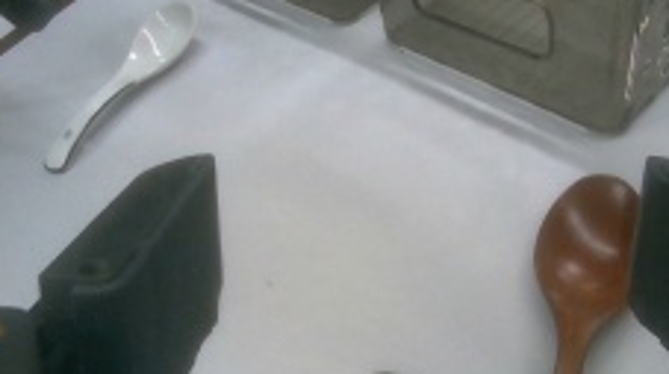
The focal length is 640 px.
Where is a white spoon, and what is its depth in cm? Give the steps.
Pixel: (163, 39)
Edges: (50, 150), (189, 10)
Apparent span = √((189 - 50)² + (150 - 10)²) = 197 px
True span ≈ 12.0 cm
Distance = focal length · true span / apparent span = 640 · 12.0 / 197 = 39.0 cm
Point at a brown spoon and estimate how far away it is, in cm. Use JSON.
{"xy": [582, 251], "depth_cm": 23.1}
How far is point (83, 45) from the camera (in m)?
0.437
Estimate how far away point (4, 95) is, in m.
0.412
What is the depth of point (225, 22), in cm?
42.8
